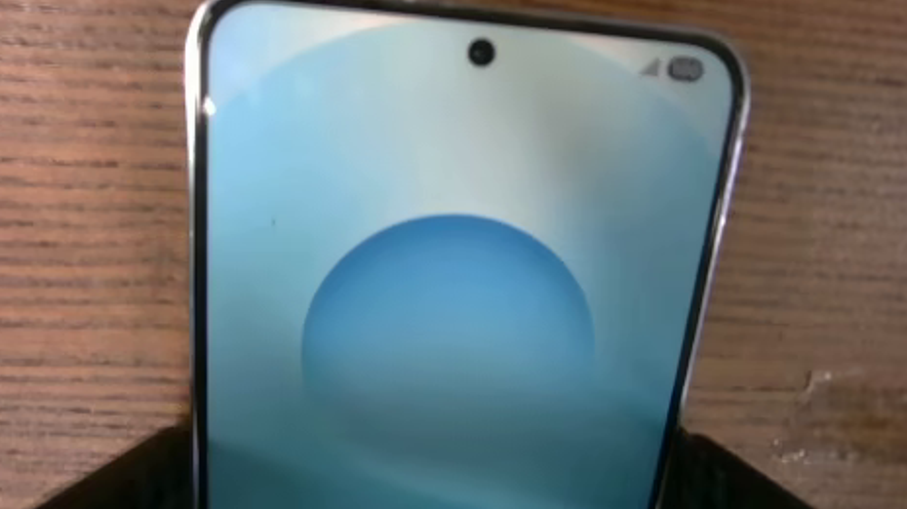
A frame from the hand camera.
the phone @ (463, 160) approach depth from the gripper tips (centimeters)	0.8
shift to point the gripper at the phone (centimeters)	right by 0.4 / up by 4.5
